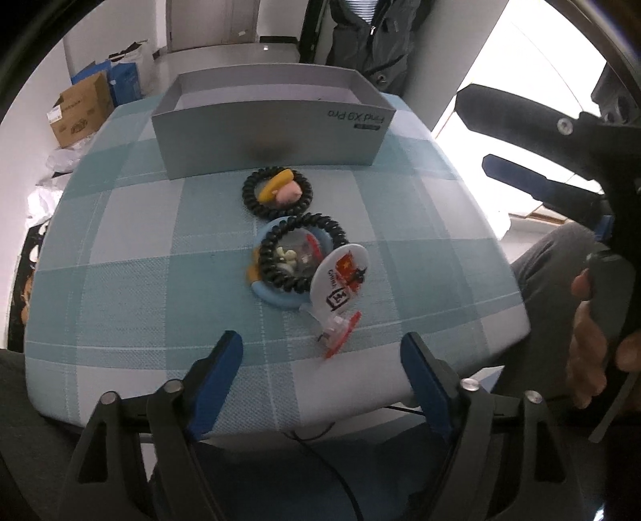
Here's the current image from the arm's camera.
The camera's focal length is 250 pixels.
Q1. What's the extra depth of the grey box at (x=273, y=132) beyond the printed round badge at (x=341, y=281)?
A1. roughly 2.8 centimetres

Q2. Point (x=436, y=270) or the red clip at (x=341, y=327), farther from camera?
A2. point (x=436, y=270)

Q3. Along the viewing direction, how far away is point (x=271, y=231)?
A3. roughly 14.2 centimetres

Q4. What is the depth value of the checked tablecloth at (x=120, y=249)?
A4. roughly 13.1 centimetres

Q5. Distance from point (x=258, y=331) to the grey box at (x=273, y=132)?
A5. roughly 13.5 centimetres

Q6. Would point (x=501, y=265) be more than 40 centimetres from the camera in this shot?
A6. nope

